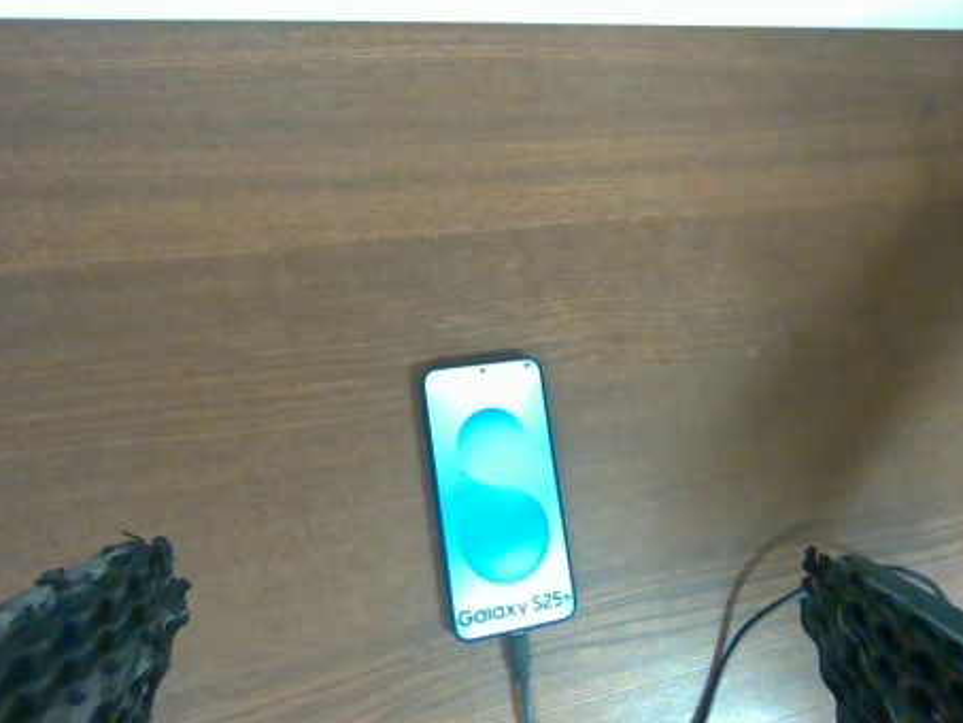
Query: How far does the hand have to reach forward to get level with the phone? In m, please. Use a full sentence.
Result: Ignoring sideways offset, the phone is ahead of the fingertips along the tool axis by 0.267 metres.
